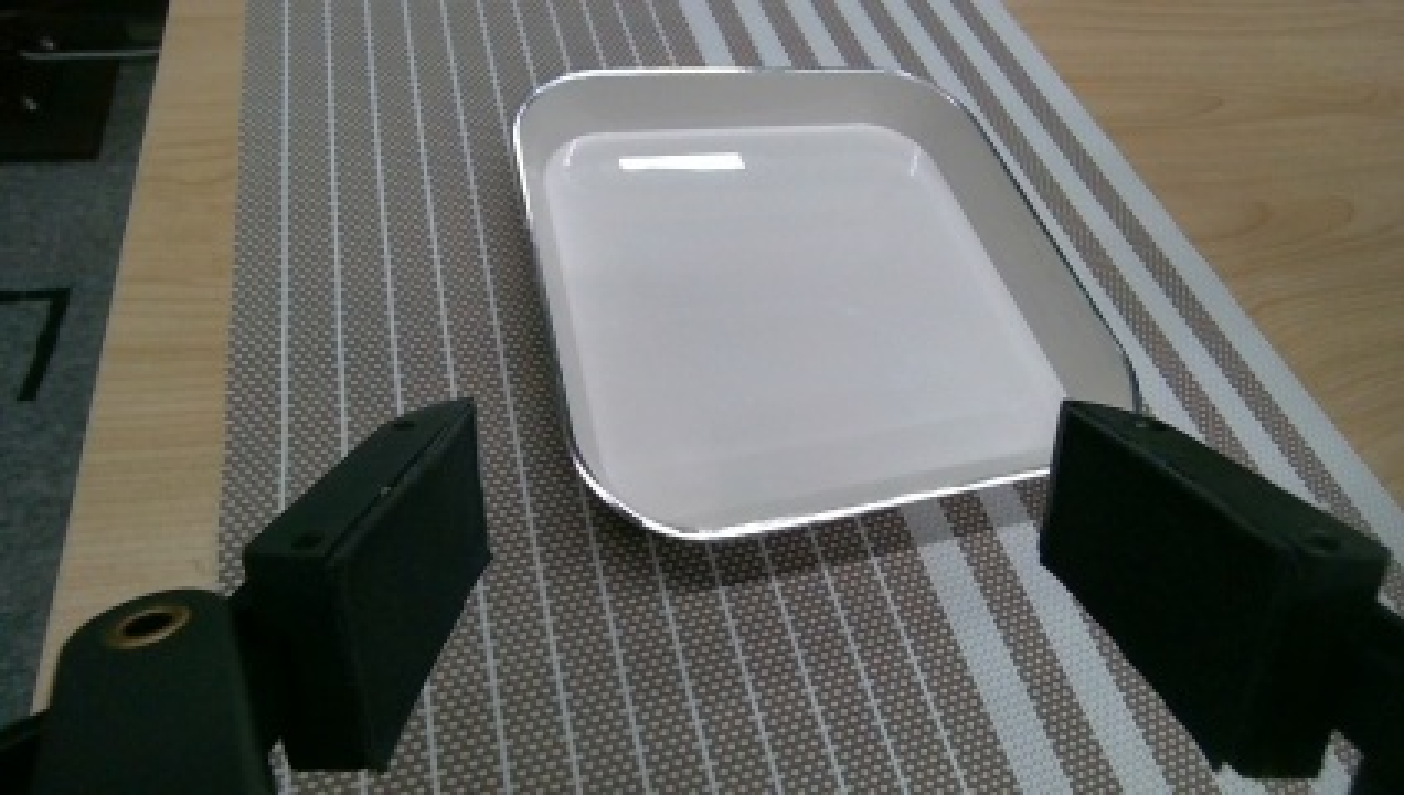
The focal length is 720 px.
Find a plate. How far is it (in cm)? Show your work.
Position in the image: (779, 313)
Endpoints: (550, 326), (1048, 230)
Apparent size = sqrt((1048 - 550)^2 + (326 - 230)^2) = 507 px
Physical size ≈ 15.0 cm
Depth = focal length * physical size / apparent size = 720 * 15.0 / 507 = 21.3 cm
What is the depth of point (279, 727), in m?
0.07
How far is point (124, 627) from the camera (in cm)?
6.1
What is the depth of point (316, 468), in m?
0.16
